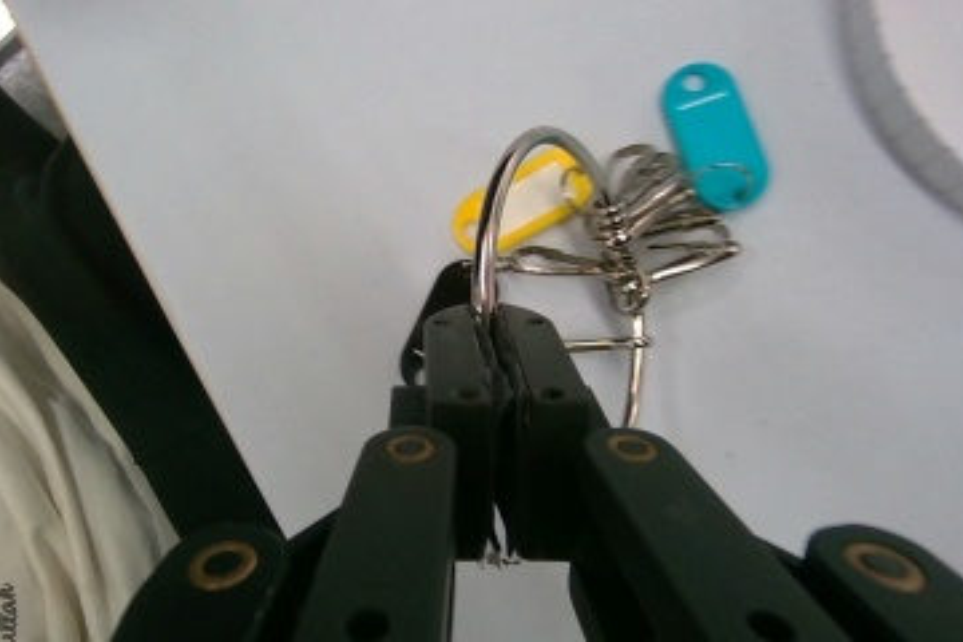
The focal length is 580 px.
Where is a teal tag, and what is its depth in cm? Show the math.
Position in the image: (704, 113)
Edge pixels: (688, 65), (741, 208)
Apparent span = √((741 − 688)² + (208 − 65)²) = 153 px
True span ≈ 4.8 cm
Depth = focal length × true span ÷ apparent span = 580 × 4.8 ÷ 153 = 18.2 cm
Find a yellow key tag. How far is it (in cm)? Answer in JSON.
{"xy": [536, 207], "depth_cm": 19.2}
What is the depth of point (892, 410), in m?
0.166
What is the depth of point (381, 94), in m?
0.208
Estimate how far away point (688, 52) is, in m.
0.184
